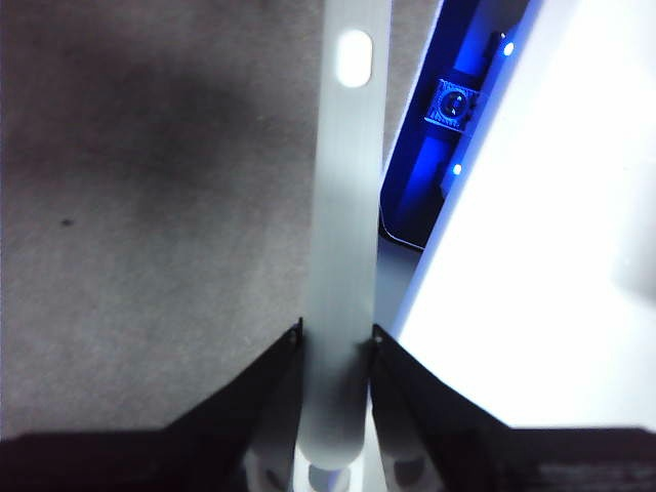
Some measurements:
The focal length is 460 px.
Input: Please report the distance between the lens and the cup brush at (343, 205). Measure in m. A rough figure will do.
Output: 0.11
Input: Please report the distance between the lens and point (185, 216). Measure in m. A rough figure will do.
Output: 0.25
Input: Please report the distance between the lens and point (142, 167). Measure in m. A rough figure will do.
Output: 0.24
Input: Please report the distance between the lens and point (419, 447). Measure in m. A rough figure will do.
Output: 0.08
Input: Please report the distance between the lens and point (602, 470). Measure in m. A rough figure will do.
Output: 0.05
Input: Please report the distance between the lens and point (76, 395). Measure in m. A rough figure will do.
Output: 0.28
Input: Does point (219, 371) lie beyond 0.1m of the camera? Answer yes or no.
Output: Yes.
